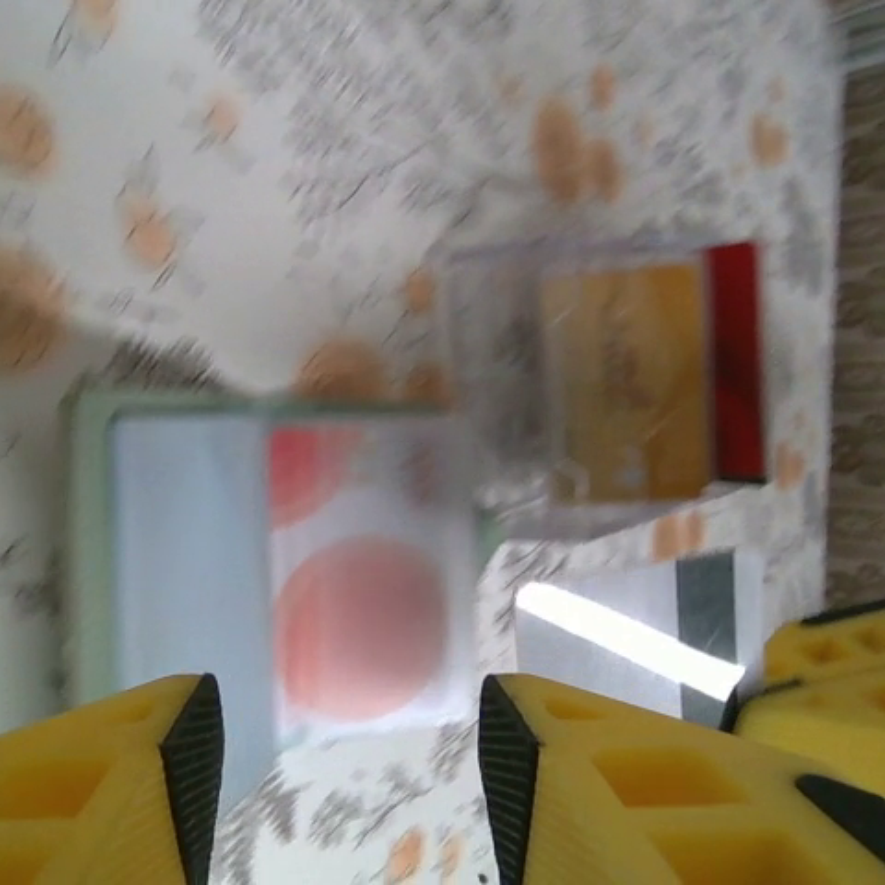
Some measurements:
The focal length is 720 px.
> Where would you grab the holder at (187, 555), its left or right side, to pull it out toward the nearest side edge of the image?
Left.
> If the holder at (187, 555) were slid straight up to the top edge of the photo, would it still be in the right half?
No.
